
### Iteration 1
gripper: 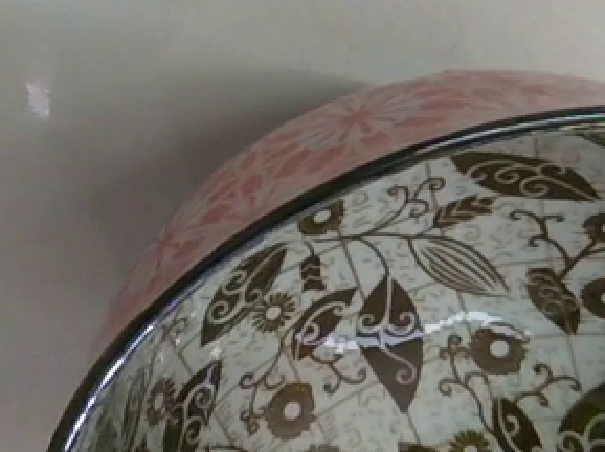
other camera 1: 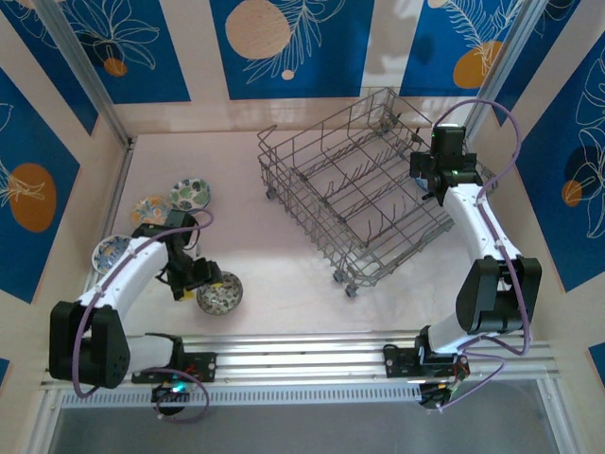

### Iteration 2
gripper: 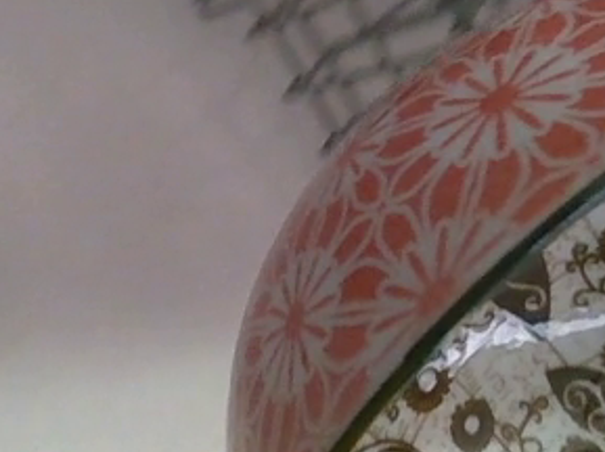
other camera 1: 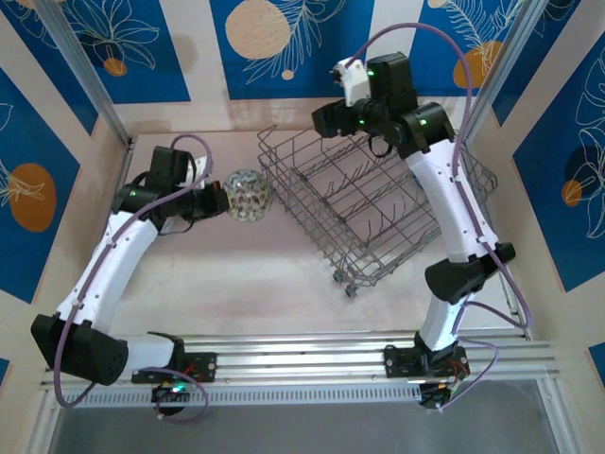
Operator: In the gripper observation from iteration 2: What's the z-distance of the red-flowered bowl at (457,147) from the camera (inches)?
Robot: Roughly 2.9 inches from the viewpoint.
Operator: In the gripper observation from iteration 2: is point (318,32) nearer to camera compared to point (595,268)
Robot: Nope
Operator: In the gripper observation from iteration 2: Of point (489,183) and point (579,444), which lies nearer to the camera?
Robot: That's point (489,183).
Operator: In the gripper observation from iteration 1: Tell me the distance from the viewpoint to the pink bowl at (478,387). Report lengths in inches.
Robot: The camera is 6.3 inches from the pink bowl at (478,387).
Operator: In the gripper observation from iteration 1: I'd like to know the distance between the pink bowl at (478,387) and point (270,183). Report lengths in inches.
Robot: About 3.4 inches apart.
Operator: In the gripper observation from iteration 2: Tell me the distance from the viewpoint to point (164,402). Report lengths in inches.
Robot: Looks like 13.5 inches.
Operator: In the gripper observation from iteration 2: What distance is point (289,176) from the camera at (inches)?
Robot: 15.0 inches.
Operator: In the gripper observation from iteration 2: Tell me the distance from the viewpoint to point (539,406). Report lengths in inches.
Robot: That's 5.8 inches.
